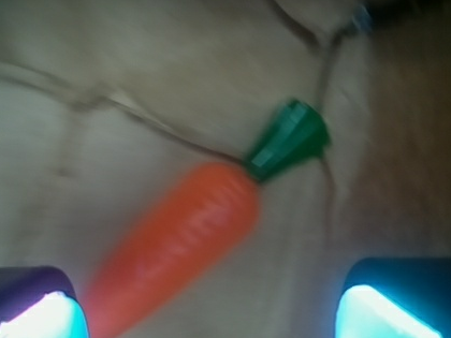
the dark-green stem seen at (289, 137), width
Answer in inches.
0.7 in
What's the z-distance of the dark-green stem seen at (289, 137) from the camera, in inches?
5.0 in
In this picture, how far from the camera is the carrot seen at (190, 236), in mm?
121 mm
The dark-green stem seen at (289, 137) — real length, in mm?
33 mm
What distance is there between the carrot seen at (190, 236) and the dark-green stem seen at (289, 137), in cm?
5.0 cm
